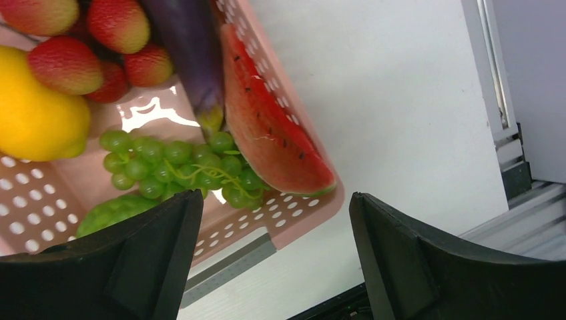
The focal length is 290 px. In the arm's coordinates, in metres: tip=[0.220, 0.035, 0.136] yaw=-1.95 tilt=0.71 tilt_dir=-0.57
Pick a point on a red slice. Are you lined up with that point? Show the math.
Red slice: pixel (275, 147)
Spot straight below the gripper: (260, 166)
Error right in the image ≈ 0.009 m
Error up in the image ≈ 0.017 m
Image right, in the arm's axes = (cos(yaw), sin(yaw)) = (cos(-1.95), sin(-1.95)) = (-0.370, -0.929)
Image up, in the arm's axes = (-sin(yaw), cos(yaw)) = (0.929, -0.370)
Move = error right × image right + error up × image up = 0.009 × (-0.370, -0.929) + 0.017 × (0.929, -0.370) = (0.012, -0.015) m
New position = tip + move = (0.220, 0.035) + (0.012, -0.015) = (0.232, 0.020) m
Distance to move = √(0.012² + (-0.015)²) = 0.019 m
Lined up (within 0.02 m)? 0.019 < 0.02, so yes
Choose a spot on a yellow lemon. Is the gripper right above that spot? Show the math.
Yellow lemon: pixel (44, 115)
Spot straight below the gripper: (260, 166)
Error right in the image ≈ -0.146 m
Error up in the image ≈ 0.039 m
Image right, in the arm's axes = (cos(yaw), sin(yaw)) = (cos(-1.95), sin(-1.95)) = (-0.370, -0.929)
Image up, in the arm's axes = (-sin(yaw), cos(yaw)) = (0.929, -0.370)
Move = error right × image right + error up × image up = -0.146 × (-0.370, -0.929) + 0.039 × (0.929, -0.370) = (0.090, 0.121) m
New position = tip + move = (0.220, 0.035) + (0.090, 0.121) = (0.310, 0.156) m
Distance to move = √(0.090² + 0.121²) = 0.151 m
Lined up (within 0.02 m)? 0.151 ≥ 0.02, so no
